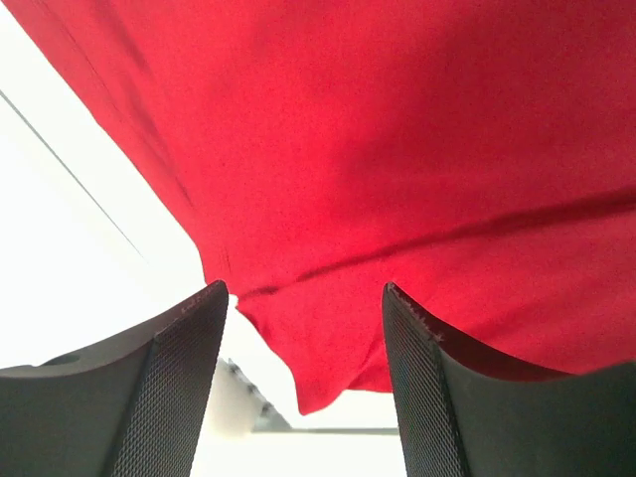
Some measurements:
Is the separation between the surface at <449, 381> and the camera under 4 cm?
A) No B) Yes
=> A
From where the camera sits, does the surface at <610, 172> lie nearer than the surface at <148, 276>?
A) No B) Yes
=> B
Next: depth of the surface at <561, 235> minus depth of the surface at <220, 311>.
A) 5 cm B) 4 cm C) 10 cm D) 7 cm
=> B
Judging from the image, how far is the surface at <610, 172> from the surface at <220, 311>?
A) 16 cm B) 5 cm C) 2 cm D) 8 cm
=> A
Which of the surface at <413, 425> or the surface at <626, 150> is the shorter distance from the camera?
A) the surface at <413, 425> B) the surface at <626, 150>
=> A
